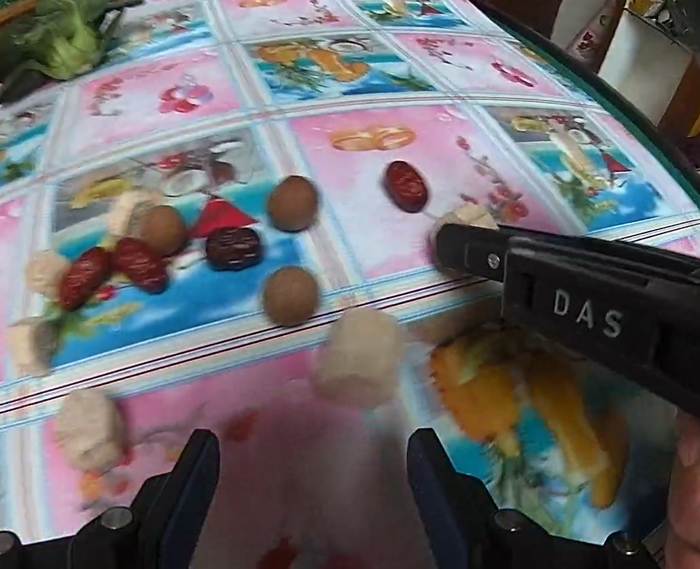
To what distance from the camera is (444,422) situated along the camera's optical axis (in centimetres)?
14.2

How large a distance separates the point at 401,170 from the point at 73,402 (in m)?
0.172

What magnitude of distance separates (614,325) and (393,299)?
105 mm

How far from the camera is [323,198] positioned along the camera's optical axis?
202 millimetres

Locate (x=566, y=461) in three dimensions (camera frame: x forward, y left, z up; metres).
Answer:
(0.135, -0.086, -0.065)

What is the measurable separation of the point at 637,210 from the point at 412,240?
182 millimetres

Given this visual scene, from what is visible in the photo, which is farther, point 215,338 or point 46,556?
point 215,338

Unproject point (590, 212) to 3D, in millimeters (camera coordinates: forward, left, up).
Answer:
(226, -149, 48)

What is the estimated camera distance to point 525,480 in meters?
0.130

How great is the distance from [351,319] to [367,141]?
135 mm

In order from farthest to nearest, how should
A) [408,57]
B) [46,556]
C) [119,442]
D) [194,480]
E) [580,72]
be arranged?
[580,72] → [408,57] → [119,442] → [194,480] → [46,556]

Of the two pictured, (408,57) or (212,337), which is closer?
(212,337)

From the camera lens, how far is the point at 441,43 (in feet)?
1.162

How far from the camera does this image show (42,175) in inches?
7.99

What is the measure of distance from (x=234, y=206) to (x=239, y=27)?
0.270 metres

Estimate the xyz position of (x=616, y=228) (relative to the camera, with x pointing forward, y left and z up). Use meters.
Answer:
(0.222, -0.167, 0.039)

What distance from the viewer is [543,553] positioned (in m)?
0.061

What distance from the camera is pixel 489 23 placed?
428 millimetres

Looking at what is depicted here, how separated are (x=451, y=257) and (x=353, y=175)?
79 millimetres

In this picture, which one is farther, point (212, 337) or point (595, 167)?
point (595, 167)

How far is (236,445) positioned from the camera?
0.129m

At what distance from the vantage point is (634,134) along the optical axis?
31.7 centimetres

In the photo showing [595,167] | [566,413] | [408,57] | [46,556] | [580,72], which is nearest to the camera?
[46,556]
